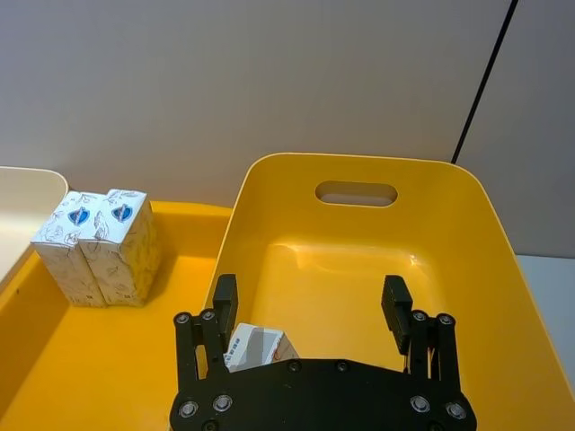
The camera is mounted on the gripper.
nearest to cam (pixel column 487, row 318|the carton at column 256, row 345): carton at column 256, row 345
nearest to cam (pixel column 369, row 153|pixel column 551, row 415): pixel column 551, row 415
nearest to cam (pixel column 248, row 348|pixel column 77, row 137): pixel column 248, row 348
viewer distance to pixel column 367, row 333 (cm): 33.4
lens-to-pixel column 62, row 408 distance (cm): 28.2
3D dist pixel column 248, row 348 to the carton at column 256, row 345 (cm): 0.5
